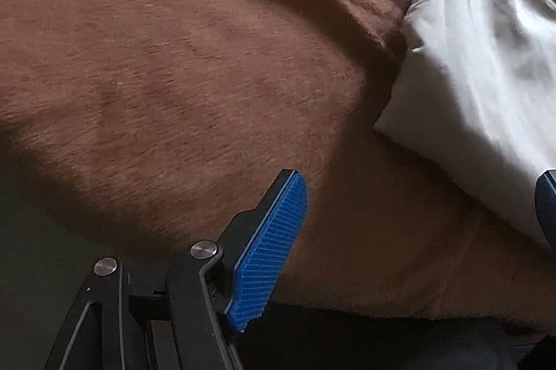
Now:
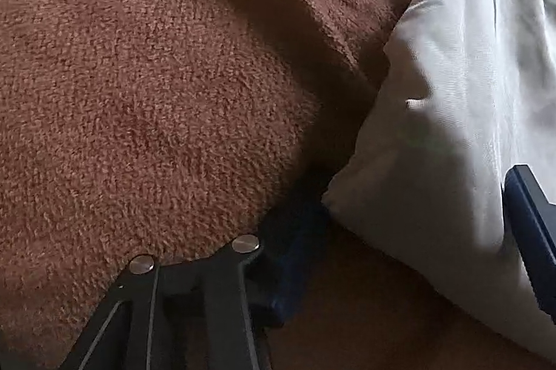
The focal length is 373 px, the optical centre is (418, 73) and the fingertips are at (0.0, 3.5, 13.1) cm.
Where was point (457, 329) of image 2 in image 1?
[482, 219]
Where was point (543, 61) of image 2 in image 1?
[517, 33]
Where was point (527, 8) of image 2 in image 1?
out of view
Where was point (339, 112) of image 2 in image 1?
[380, 76]
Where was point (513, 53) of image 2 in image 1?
[490, 28]
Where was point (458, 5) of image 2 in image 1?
[440, 0]
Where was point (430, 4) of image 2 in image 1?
[421, 2]
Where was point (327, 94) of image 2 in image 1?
[372, 66]
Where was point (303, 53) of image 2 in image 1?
[354, 45]
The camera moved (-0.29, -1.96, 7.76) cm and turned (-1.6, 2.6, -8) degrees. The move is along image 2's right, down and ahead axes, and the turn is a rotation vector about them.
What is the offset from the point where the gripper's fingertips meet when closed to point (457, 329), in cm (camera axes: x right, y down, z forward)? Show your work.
In image 1: (482, 219)
Lens distortion: too large to triangulate
Depth ≈ 12.6 cm
Right of the camera ≈ 1.6 cm
Down from the camera ≈ 10.5 cm
From the fingertips = (right, down, depth) − fingertips = (1.6, 10.5, 12.6) − (0.0, 3.5, 13.1) = (1.6, 7.0, -0.5) cm
If I closed now, would that point be between the fingertips? no
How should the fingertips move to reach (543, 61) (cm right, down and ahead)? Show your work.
In image 1: (517, 33)
Lens distortion: small
Without the rotation = (517, 33) rotated by (1.6, -2.6, 8) degrees = (505, 36)
Disparity in x = 505 − 543 = -38 px
Pixels from centre = 505 − 418 = 87 px
Depth = (focal length × move right − pixels from centre × move ahead) / disparity = (373 × (-0.29) − 87 × 7.76) / (-38) = (-108.17 − 675.12) / (-38) = -783.29 / (-38) = 20.6 cm
Right of the camera ≈ 7.2 cm
Down from the camera ≈ -0.7 cm
From the fingertips = (right, down, depth) − fingertips = (7.2, -0.7, 20.6) − (0.0, 3.5, 13.1) = (7.2, -4.2, 7.5) cm
If I closed now, would that point be between the fingertips? no
